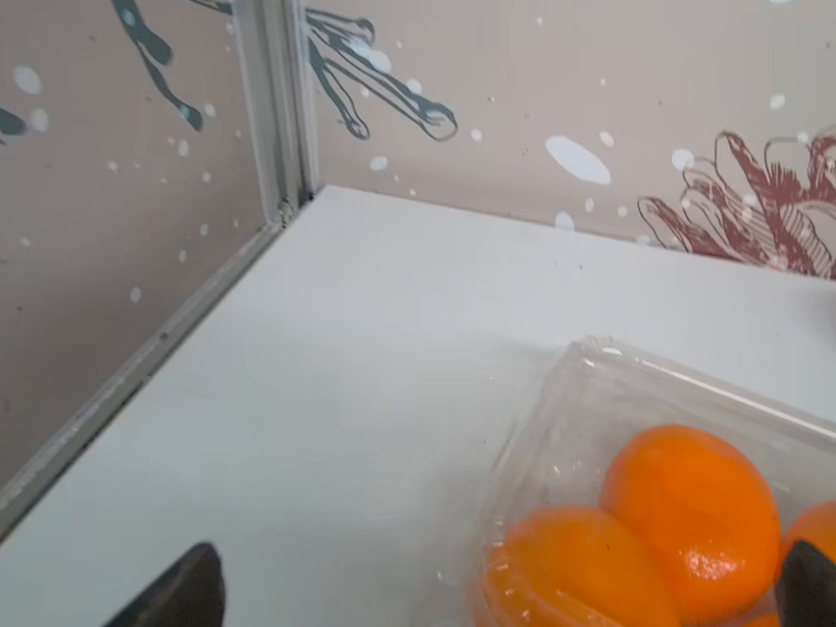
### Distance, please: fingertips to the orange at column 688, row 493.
6.5 inches

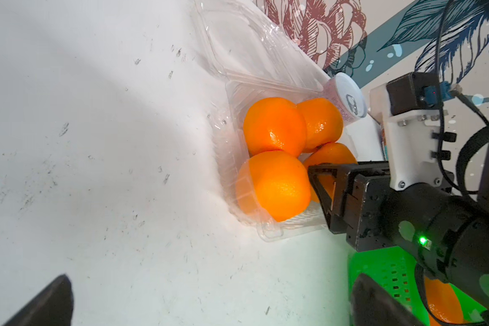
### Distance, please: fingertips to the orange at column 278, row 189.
7.1 inches

